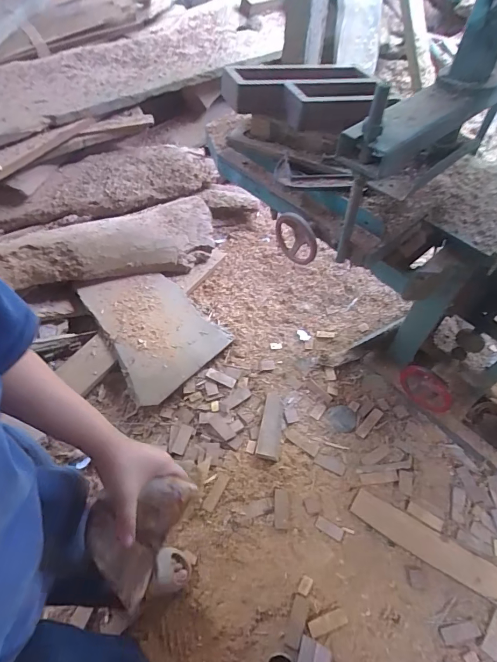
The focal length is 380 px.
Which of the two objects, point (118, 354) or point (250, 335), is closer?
point (118, 354)

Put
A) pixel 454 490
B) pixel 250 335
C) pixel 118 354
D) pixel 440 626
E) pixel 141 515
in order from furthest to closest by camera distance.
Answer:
pixel 250 335 > pixel 118 354 > pixel 454 490 > pixel 440 626 > pixel 141 515

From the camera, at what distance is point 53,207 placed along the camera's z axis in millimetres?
1784

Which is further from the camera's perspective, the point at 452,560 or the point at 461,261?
the point at 452,560

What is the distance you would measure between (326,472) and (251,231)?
4.285 ft

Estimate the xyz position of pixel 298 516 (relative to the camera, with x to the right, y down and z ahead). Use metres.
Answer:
(0.161, 0.597, 1.225)

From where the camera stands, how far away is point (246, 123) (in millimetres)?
1133

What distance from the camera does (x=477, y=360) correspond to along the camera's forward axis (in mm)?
1599

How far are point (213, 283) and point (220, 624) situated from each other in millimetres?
1321

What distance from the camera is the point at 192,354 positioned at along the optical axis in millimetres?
1522

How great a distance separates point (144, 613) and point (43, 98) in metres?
2.133

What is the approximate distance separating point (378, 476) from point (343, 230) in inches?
33.79

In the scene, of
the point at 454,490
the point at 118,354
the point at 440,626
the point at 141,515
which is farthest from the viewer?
the point at 118,354

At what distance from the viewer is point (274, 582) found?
111.8 centimetres

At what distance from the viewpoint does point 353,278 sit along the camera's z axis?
1871 millimetres

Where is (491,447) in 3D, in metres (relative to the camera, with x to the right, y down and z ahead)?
(0.844, 0.406, 1.323)

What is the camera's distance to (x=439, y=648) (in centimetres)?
104.6

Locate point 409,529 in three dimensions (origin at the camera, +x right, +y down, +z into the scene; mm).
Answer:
(507, 628, 1206)

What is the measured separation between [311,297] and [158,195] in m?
0.912

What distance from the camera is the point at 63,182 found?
1835 mm

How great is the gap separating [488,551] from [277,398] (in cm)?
81.6

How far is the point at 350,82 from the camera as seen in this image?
1.087 m

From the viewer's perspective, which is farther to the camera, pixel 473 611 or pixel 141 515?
pixel 473 611
